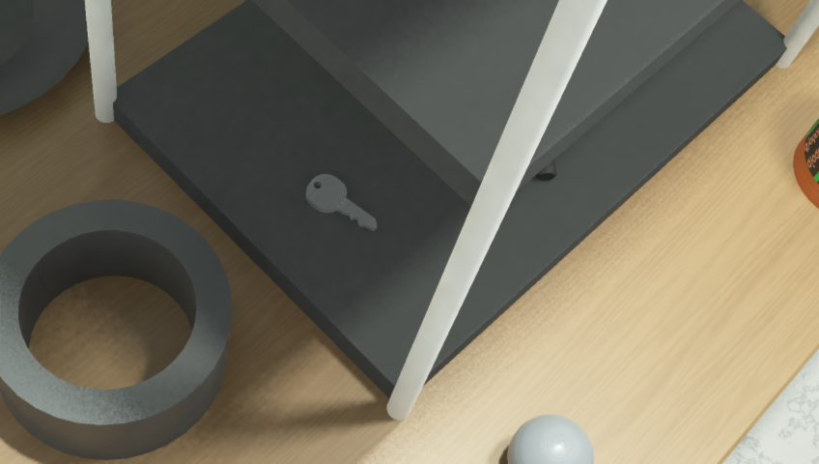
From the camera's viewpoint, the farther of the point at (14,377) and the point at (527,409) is the point at (527,409).
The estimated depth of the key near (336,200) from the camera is 0.644 m.
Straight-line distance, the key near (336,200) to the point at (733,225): 0.217 m.
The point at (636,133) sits 0.696 m from the camera.
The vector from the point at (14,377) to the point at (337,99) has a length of 0.223 m.
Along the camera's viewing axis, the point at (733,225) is 0.699 m out.
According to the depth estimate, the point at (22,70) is 0.661 m from the camera.
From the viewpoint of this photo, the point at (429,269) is 0.638 m away.
